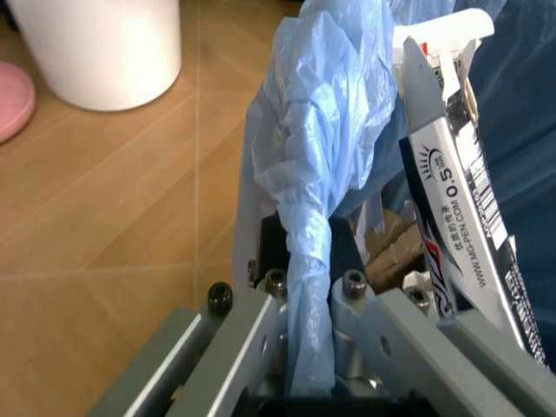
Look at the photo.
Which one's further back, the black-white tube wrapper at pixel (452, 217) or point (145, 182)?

point (145, 182)

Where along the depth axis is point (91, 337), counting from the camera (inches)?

around 18.3 inches

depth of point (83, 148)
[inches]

around 24.5 inches

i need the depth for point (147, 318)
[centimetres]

around 49.2 centimetres

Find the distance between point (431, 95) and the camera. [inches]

around 4.9 inches

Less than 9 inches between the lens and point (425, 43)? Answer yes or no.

yes

